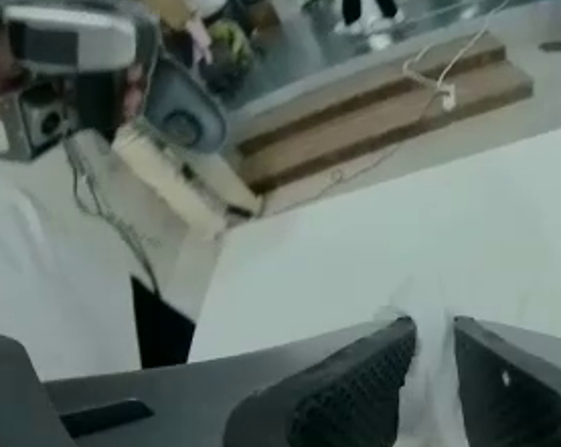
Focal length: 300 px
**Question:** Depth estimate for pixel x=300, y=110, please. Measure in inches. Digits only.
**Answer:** 76.0

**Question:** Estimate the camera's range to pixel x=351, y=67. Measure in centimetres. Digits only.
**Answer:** 191.3

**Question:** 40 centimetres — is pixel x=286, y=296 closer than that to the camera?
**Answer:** yes

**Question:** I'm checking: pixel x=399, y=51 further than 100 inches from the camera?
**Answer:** no

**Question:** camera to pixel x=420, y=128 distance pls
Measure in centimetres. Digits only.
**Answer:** 140.1

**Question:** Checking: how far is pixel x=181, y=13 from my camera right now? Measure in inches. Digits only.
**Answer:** 89.3

